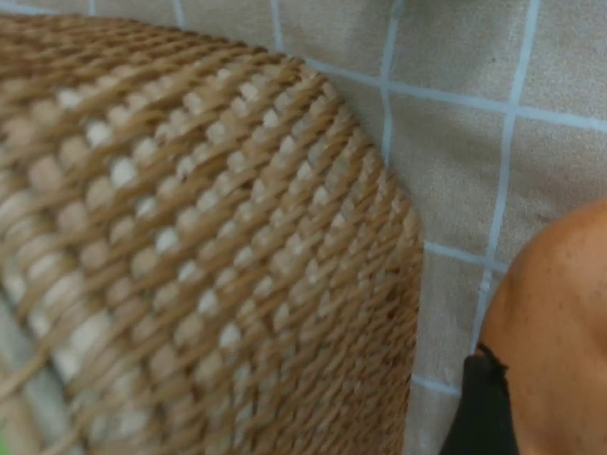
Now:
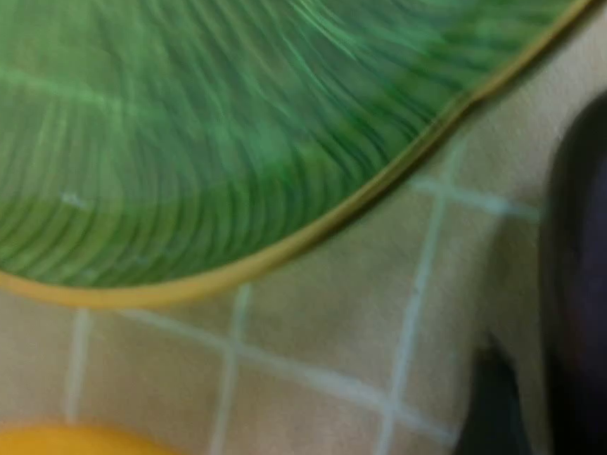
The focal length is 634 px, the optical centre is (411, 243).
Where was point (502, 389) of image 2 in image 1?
on the gripper
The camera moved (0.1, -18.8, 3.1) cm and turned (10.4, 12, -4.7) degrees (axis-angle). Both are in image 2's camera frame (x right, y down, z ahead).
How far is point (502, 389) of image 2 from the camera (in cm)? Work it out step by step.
Match in image 1: it moves with the camera, so can't triangulate
Depth by eye ≈ 9.8 cm
